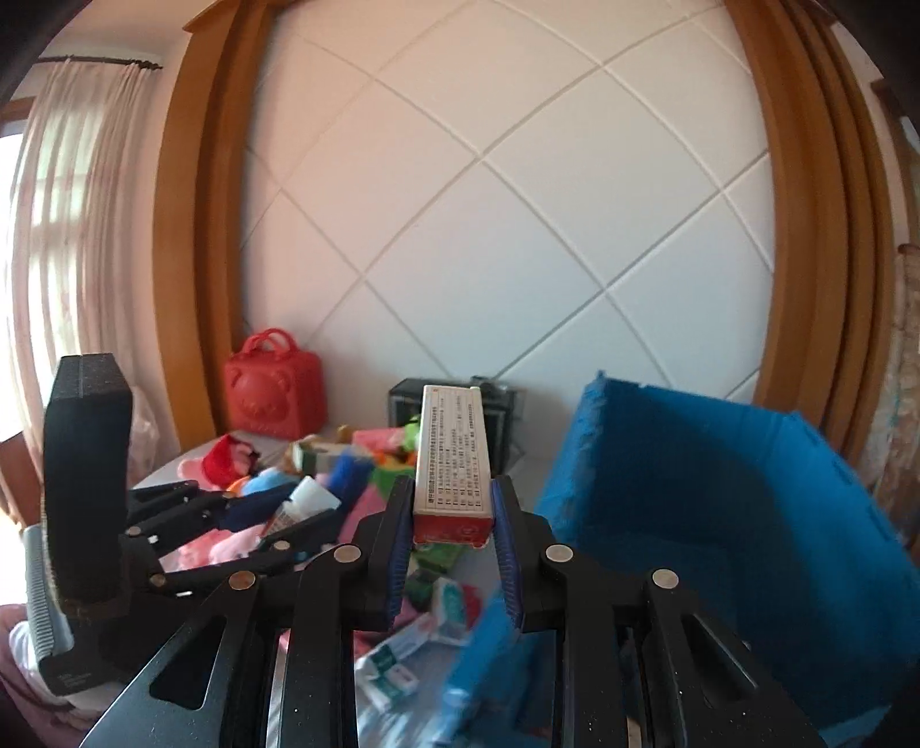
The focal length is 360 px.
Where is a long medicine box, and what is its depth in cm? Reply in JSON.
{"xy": [455, 461], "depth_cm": 12.2}
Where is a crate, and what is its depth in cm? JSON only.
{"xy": [719, 489], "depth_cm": 47.4}
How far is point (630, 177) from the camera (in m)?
0.596
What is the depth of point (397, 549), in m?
0.083
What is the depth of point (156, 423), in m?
1.148
